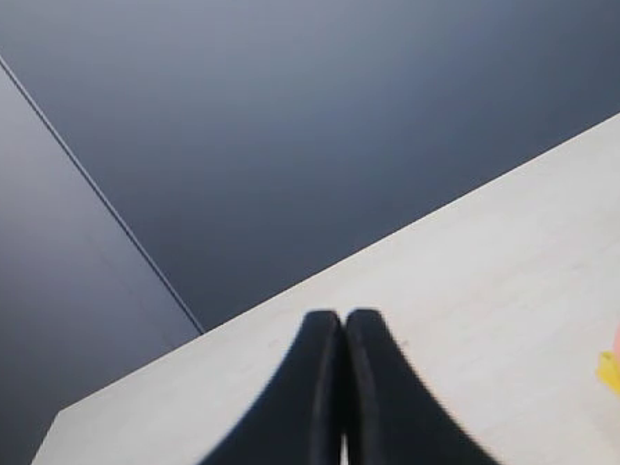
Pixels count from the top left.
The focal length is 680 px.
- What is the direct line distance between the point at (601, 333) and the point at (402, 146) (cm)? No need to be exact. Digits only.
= 53
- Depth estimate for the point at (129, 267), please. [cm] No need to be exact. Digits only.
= 98
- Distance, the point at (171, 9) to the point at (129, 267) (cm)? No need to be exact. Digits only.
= 37
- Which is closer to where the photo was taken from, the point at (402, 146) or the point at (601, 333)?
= point at (601, 333)
